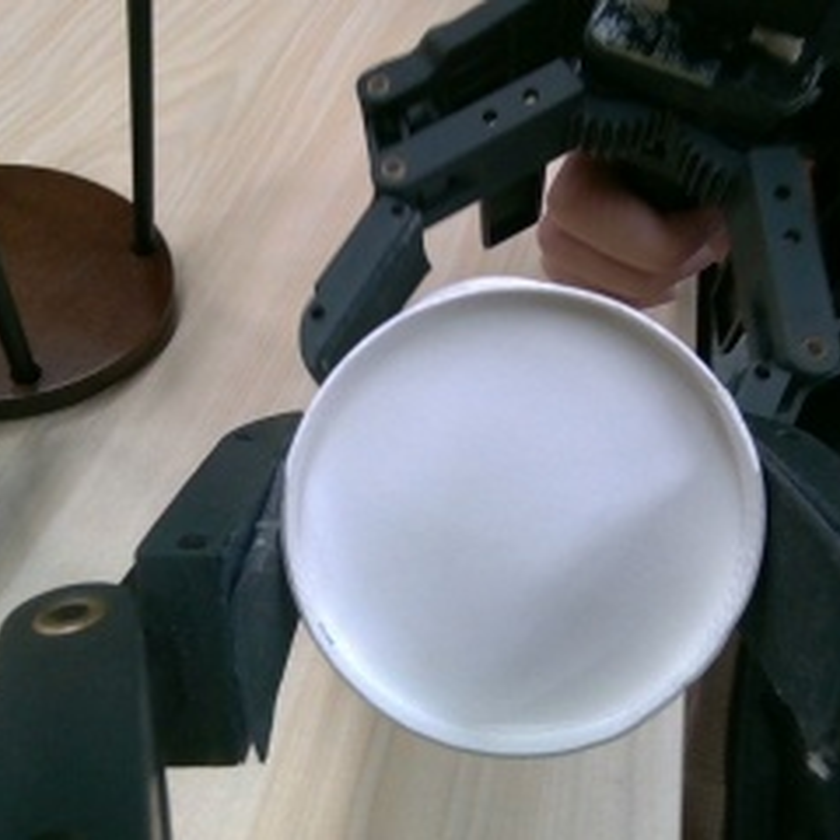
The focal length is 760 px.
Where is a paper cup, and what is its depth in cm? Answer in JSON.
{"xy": [523, 502], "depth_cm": 8.5}
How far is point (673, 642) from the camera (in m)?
0.084
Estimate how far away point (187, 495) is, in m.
0.080
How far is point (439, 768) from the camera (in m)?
0.197
